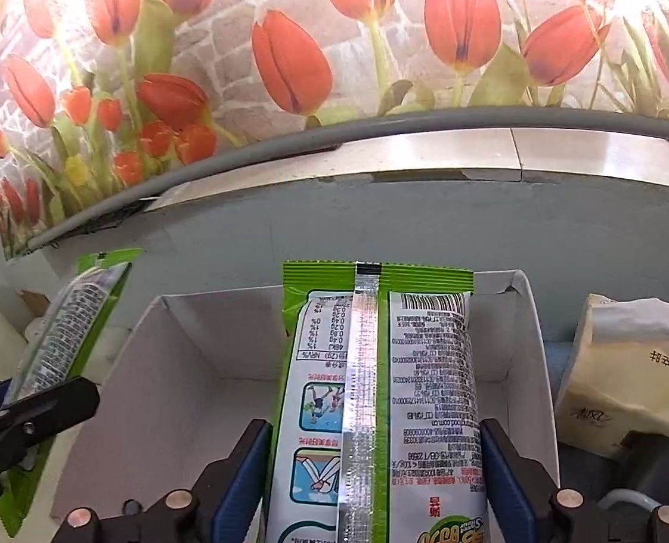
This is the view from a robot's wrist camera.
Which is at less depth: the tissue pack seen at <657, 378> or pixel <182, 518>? pixel <182, 518>
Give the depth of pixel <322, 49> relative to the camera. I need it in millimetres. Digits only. 264
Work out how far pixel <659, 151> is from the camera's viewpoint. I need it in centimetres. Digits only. 27.9
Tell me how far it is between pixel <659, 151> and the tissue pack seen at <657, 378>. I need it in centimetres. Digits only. 30.0
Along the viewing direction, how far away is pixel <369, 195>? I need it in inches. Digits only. 14.1
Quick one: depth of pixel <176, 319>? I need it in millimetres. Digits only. 306
